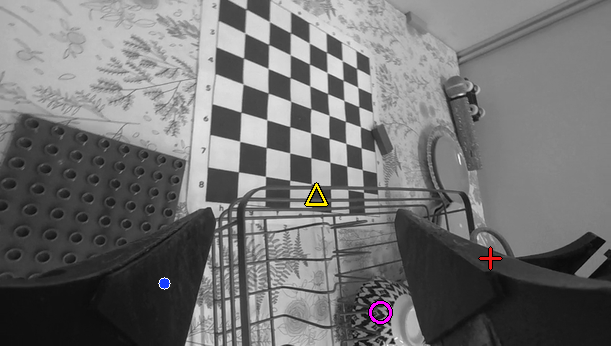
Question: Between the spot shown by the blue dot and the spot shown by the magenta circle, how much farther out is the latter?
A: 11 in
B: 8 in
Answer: A: 11 in

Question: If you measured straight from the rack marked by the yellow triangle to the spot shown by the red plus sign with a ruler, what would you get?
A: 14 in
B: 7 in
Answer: A: 14 in

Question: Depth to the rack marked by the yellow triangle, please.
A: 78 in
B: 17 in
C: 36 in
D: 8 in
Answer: B: 17 in

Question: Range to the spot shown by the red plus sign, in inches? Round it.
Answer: 3 in

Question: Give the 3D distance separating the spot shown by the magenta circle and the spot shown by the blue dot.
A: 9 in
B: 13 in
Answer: B: 13 in

